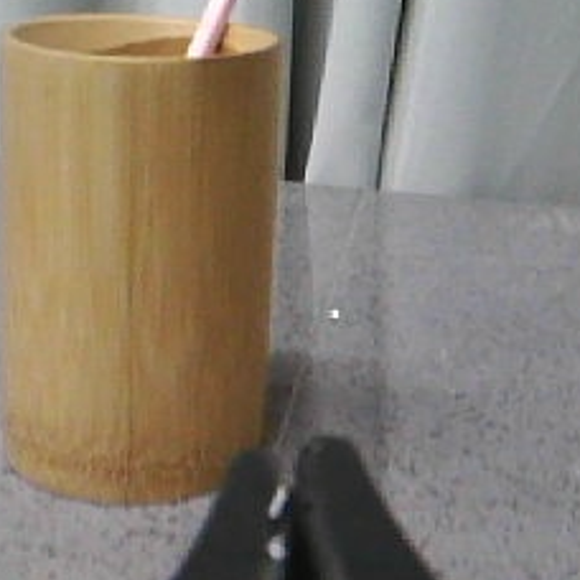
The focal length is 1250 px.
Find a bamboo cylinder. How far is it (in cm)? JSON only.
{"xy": [136, 151], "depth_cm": 32.2}
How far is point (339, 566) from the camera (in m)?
0.089
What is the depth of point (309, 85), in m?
0.709
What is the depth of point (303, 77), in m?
0.710
